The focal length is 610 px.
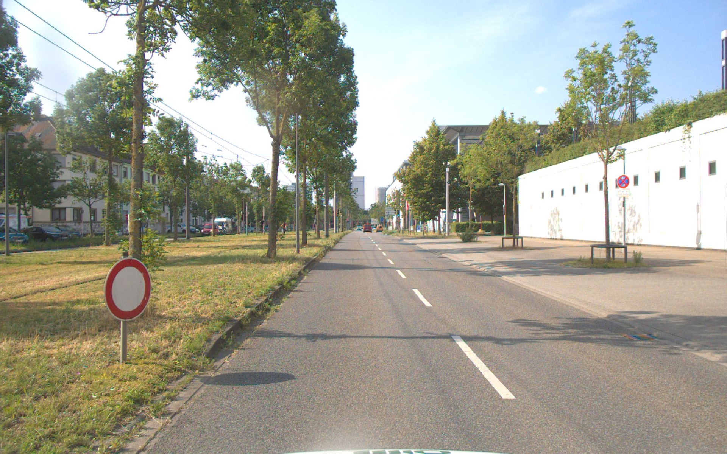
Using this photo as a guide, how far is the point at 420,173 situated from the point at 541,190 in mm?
16142

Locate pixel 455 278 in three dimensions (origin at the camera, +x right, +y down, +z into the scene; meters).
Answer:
(2.46, 1.50, 17.43)

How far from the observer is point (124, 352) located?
6.37 m

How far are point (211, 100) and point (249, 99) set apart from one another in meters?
3.25

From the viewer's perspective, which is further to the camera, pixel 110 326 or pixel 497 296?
pixel 497 296

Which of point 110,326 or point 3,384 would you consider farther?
point 110,326

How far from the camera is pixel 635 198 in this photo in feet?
110

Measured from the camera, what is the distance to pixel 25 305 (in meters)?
9.79

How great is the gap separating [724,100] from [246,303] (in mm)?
24158

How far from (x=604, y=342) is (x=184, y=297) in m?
7.08

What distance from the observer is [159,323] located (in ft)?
26.1

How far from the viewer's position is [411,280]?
653 inches

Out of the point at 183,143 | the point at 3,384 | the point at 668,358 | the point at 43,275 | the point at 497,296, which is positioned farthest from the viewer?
the point at 183,143

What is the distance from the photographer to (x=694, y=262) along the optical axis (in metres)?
20.2

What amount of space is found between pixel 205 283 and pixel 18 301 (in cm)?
358

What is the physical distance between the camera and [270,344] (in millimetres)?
7668

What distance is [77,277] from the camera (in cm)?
1527

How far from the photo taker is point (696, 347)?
7.93 metres

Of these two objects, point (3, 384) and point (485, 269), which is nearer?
point (3, 384)

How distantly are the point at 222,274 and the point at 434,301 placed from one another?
18.9 feet

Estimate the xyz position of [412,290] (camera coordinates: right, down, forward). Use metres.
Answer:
(0.98, 1.47, 14.04)

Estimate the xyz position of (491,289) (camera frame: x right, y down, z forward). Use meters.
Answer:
(2.92, 1.51, 14.67)

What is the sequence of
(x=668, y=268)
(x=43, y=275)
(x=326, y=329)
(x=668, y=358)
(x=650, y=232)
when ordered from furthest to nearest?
(x=650, y=232)
(x=668, y=268)
(x=43, y=275)
(x=326, y=329)
(x=668, y=358)
